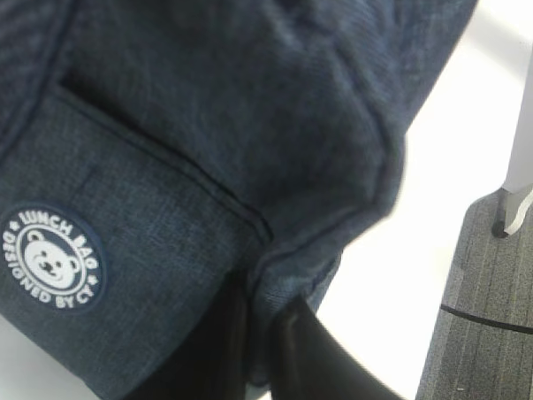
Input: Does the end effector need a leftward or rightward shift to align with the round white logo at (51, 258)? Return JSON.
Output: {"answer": "left"}
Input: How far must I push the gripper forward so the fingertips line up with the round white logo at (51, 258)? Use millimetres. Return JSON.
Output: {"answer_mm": 15}
